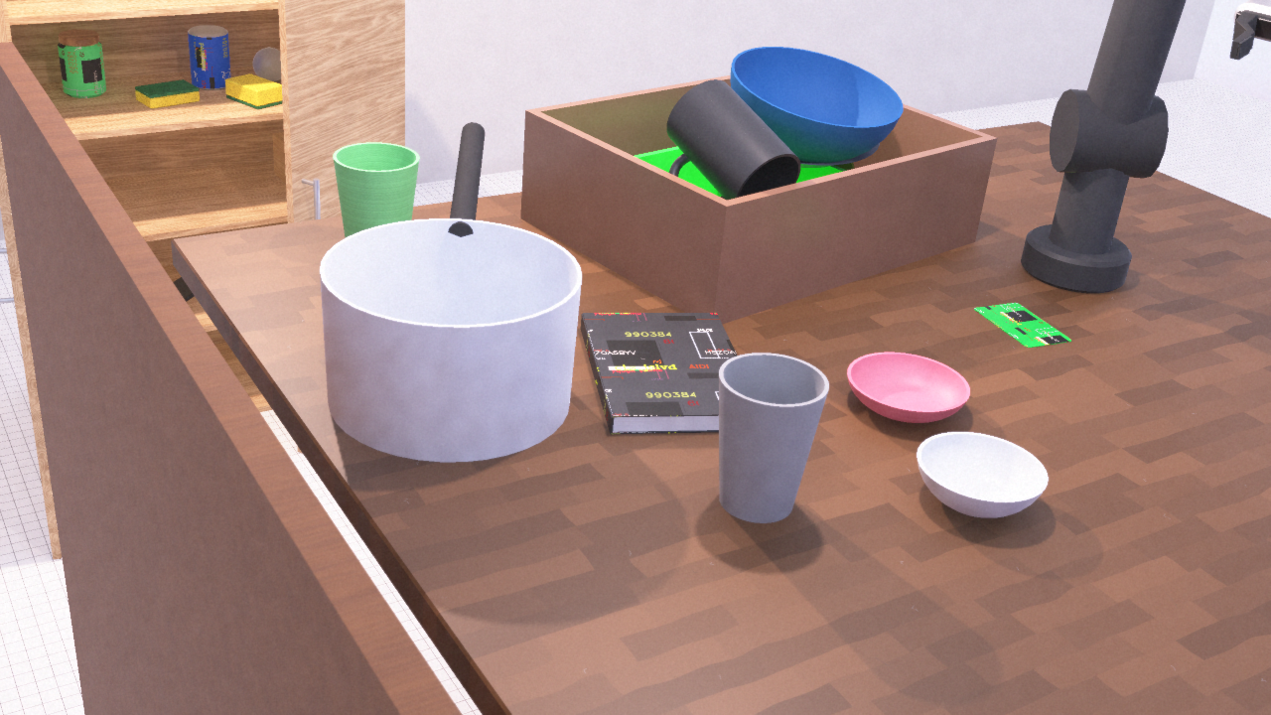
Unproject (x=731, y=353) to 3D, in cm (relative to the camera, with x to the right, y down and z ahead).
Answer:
(8.3, -0.4, 116.7)

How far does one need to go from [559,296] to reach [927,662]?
430 millimetres

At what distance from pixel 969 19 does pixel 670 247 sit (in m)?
4.02

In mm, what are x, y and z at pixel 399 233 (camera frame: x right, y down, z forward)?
(-195, -102, 1113)

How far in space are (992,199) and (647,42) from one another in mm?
2745

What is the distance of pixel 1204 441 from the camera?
44.49 inches

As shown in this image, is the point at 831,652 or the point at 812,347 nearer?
the point at 831,652

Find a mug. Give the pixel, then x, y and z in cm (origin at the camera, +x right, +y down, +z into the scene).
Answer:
(729, 142), at (8.7, -20.0, 125.0)

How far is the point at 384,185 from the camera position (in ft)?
4.08

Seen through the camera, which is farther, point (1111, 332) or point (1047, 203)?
point (1047, 203)

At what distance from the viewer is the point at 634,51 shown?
13.773ft

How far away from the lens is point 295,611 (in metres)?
0.60

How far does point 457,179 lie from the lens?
1.18 metres

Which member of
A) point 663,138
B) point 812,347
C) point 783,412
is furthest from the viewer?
point 663,138

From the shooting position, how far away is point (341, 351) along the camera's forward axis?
3.280ft

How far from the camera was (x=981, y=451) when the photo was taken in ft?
3.43

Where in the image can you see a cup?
(375, 189)

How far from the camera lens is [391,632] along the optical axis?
0.53m

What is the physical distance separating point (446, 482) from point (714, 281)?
35.8cm
